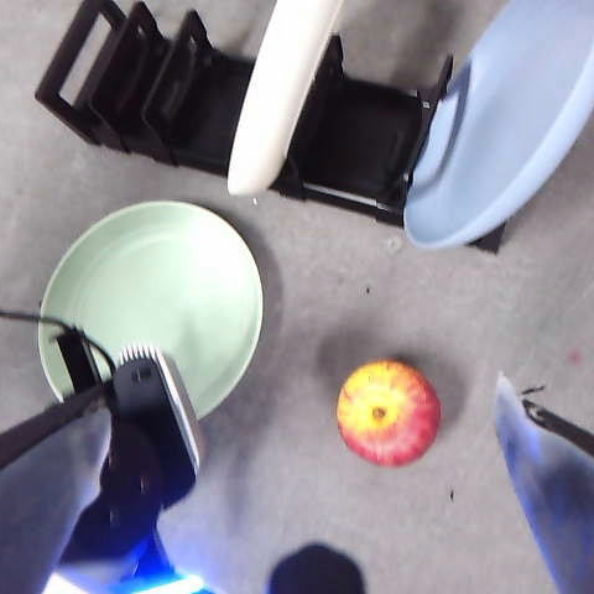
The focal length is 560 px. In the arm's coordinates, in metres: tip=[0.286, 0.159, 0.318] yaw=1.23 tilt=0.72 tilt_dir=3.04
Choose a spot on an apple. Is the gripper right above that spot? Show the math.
Apple: at (390, 412)
Where the gripper would land: (385, 458)
Gap right in the image ~ 0.008 m
Gap up in the image ~ 0.026 m
Image right, in the arm's axes = (cos(yaw), sin(yaw)) = (cos(1.23), sin(1.23)) = (0.334, 0.942)
Image up, in the arm's axes = (-sin(yaw), cos(yaw)) = (-0.942, 0.334)
Move = gap right * image right + gap up * image up = 0.008 * (0.334, 0.942) + 0.026 * (-0.942, 0.334) = (-0.022, 0.016) m
Target = tip + move = (0.286, 0.159) + (-0.022, 0.016) = (0.264, 0.175) m
Distance to move = sqrt((-0.022)**2 + 0.016**2) = 0.027 m
Lined up (within 0.02 m)? 0.027 >= 0.02, so no
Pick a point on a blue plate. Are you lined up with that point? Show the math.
Blue plate: at (522, 118)
Where the gripper would land: (385, 458)
Gap right in the image ~ 0.098 m
Gap up in the image ~ 0.199 m
Image right, in the arm's axes = (cos(yaw), sin(yaw)) = (cos(1.23), sin(1.23)) = (0.334, 0.942)
Image up, in the arm's axes = (-sin(yaw), cos(yaw)) = (-0.942, 0.334)
Move = gap right * image right + gap up * image up = 0.098 * (0.334, 0.942) + 0.199 * (-0.942, 0.334) = (-0.155, 0.159) m
Target = tip + move = (0.286, 0.159) + (-0.155, 0.159) = (0.131, 0.318) m
Distance to move = sqrt((-0.155)**2 + 0.159**2) = 0.222 m
Lined up (within 0.02 m)? 0.222 >= 0.02, so no
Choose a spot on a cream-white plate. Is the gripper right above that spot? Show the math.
Cream-white plate: at (280, 86)
Where the gripper would land: (385, 458)
Gap right in the image ~ -0.042 m
Gap up in the image ~ 0.194 m
Image right, in the arm's axes = (cos(yaw), sin(yaw)) = (cos(1.23), sin(1.23)) = (0.334, 0.942)
Image up, in the arm's axes = (-sin(yaw), cos(yaw)) = (-0.942, 0.334)
Move = gap right * image right + gap up * image up = -0.042 * (0.334, 0.942) + 0.194 * (-0.942, 0.334) = (-0.197, 0.025) m
Target = tip + move = (0.286, 0.159) + (-0.197, 0.025) = (0.089, 0.184) m
Distance to move = sqrt((-0.197)**2 + 0.025**2) = 0.199 m
Lined up (within 0.02 m)? 0.199 >= 0.02, so no
